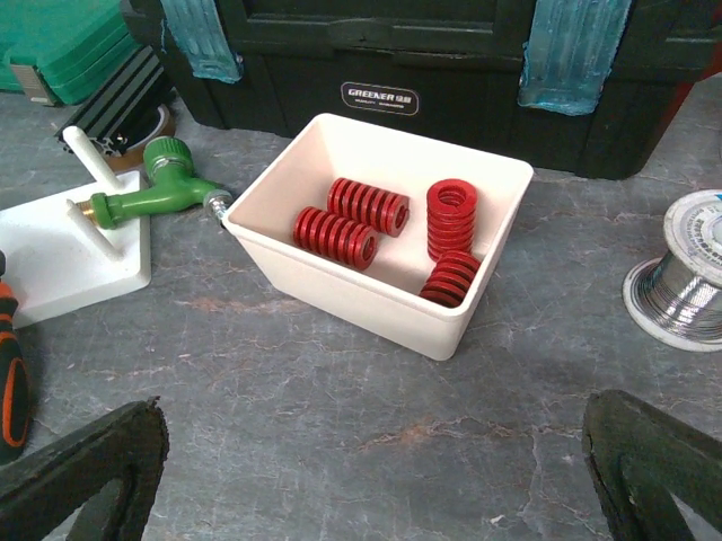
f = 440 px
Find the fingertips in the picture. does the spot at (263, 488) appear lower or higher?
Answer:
The spot at (263, 488) is lower in the picture.
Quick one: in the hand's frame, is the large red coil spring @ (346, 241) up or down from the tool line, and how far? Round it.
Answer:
The gripper's vertical error to the large red coil spring @ (346, 241), expressed in its own frame, is 0.04 m down.
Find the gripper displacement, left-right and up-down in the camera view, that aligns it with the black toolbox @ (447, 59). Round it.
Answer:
0.05 m to the right and 0.07 m up to line up with the black toolbox @ (447, 59).
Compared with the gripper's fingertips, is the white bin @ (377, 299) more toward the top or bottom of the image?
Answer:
The white bin @ (377, 299) is closer to the top edge than the gripper's fingertips.
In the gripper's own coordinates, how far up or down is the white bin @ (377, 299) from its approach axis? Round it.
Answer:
The gripper's vertical error to the white bin @ (377, 299), expressed in its own frame, is 0.04 m down.
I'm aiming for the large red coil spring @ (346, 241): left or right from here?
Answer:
Left for the large red coil spring @ (346, 241).
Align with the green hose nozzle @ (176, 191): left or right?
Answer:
It's left for the green hose nozzle @ (176, 191).
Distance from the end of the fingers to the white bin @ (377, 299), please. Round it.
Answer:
That's about 0.13 m.
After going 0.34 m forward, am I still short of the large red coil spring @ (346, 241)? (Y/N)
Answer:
N
